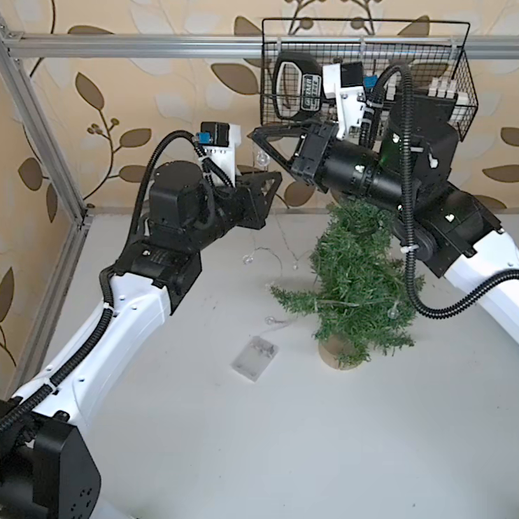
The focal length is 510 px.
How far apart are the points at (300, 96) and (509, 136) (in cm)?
51.3
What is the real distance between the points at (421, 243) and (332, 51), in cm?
55.1
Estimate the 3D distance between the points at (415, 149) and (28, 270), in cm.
81.1
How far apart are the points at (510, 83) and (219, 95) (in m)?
0.57
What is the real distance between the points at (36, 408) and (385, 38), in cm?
82.5
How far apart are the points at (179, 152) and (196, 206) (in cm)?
57.5
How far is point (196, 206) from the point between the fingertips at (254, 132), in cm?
11.4
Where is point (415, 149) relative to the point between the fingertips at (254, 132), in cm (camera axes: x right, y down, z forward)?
16.3, 4.8, -12.7
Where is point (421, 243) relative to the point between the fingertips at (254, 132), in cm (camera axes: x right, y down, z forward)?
17.6, 13.7, -10.0
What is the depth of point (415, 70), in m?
0.96
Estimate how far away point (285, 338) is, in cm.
101.0
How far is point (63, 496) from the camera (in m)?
0.43
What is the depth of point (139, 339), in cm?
54.3
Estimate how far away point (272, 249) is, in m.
0.86
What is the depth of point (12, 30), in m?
0.93
